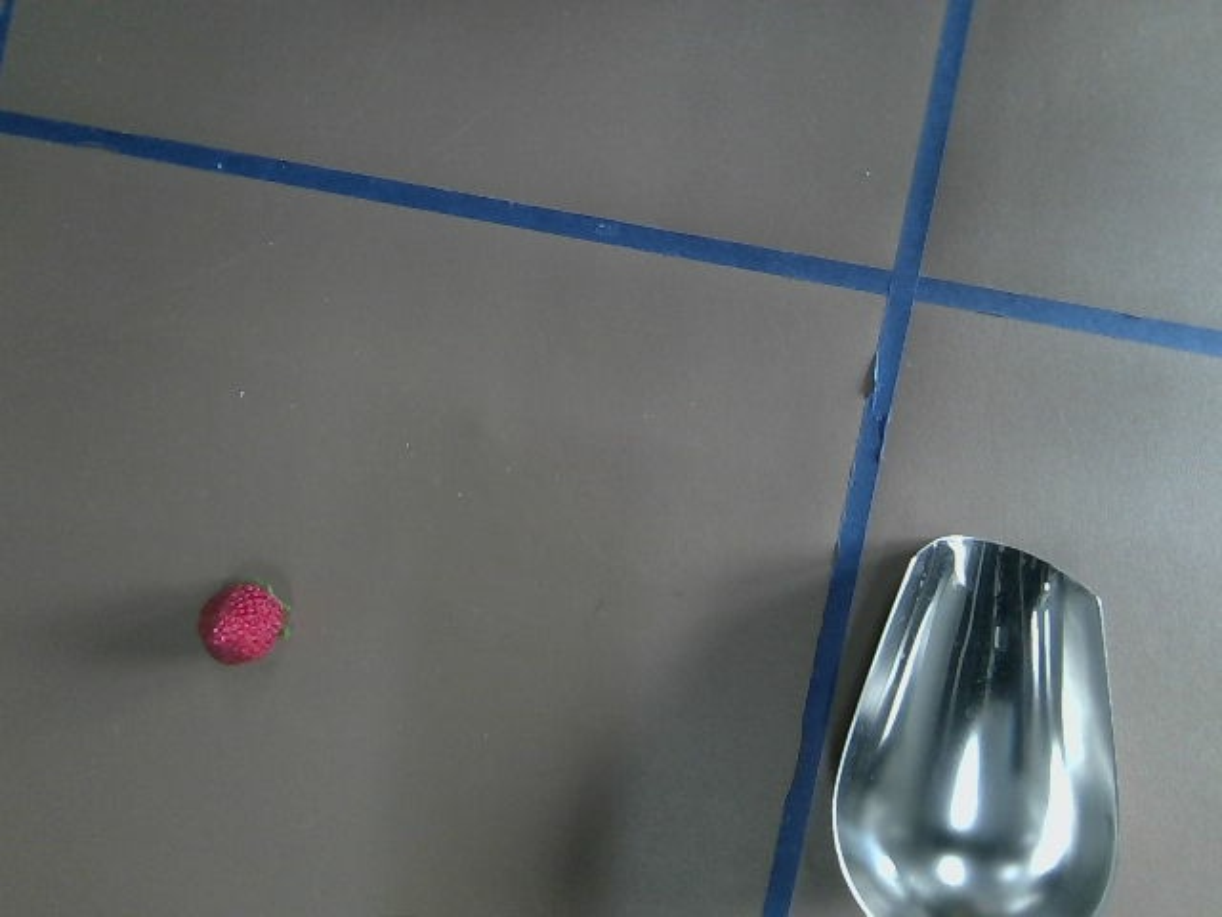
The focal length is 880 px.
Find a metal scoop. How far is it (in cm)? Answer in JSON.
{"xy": [980, 736], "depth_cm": 32.5}
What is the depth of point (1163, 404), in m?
0.346
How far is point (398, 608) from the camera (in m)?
0.364
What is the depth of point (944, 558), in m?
0.340
